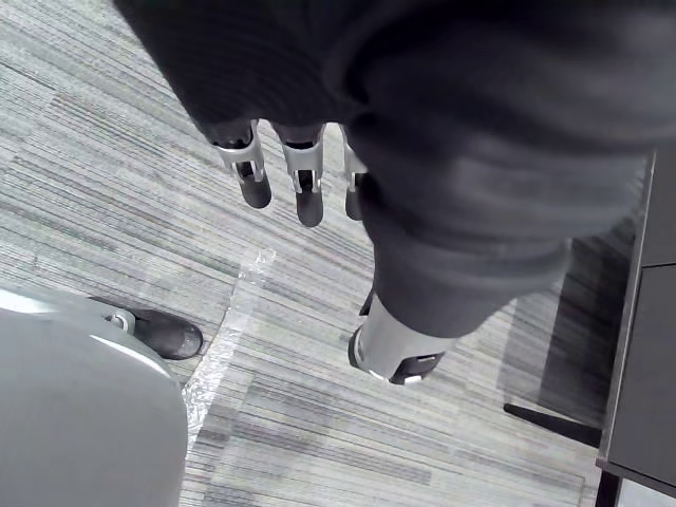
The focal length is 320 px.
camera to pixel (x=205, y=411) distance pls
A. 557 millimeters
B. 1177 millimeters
A.
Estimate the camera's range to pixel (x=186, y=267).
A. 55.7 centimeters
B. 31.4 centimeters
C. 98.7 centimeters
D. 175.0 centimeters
A.
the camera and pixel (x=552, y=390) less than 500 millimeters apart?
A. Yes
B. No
B.
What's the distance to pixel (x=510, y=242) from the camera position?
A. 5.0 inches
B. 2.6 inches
B.
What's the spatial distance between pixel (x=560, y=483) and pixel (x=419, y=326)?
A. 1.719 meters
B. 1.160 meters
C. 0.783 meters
B.
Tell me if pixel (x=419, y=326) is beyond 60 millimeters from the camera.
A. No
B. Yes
B.
